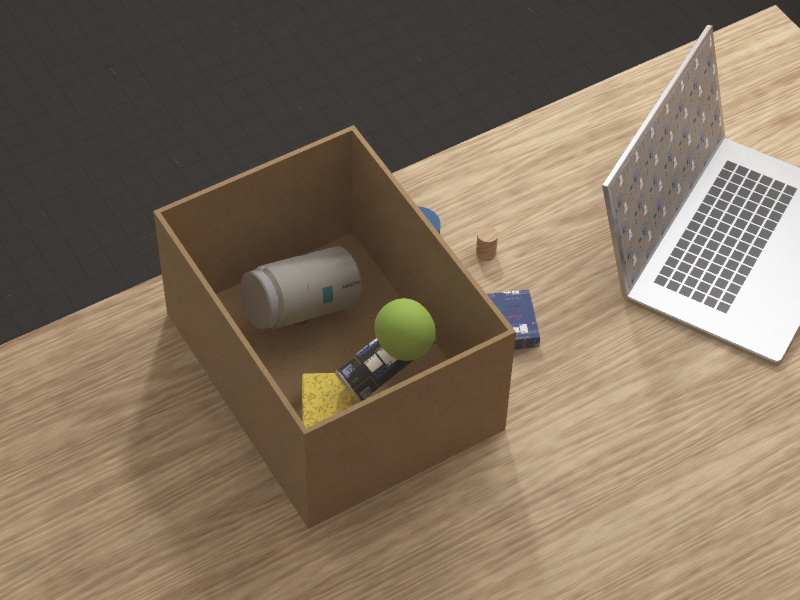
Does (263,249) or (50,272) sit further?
(50,272)

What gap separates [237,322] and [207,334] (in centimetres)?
14.9

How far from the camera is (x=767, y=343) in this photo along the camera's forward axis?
8.560 feet

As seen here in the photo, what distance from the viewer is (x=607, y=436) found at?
8.289 feet

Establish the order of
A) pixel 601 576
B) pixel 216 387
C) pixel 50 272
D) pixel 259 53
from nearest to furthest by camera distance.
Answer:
pixel 601 576 < pixel 216 387 < pixel 50 272 < pixel 259 53

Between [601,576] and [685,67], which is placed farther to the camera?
[685,67]

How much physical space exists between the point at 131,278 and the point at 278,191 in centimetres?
129.5

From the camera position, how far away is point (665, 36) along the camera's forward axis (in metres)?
4.240

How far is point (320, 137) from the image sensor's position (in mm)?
4039

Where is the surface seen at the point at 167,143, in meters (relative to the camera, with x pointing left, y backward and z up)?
(0.491, -4.022, 0.331)

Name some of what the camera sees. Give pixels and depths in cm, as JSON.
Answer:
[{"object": "laptop", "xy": [707, 220], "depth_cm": 273.9}, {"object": "cylinder", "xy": [486, 243], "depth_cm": 267.2}]

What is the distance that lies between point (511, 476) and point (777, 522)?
347 mm

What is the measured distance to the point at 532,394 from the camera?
101.01 inches

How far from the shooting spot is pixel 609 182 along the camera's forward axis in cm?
251.1

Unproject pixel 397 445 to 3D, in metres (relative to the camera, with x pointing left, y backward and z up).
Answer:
(0.003, -2.401, -0.184)

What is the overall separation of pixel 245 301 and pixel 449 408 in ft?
1.111

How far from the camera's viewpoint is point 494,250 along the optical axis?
2.692 m

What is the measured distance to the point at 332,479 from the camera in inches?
93.45
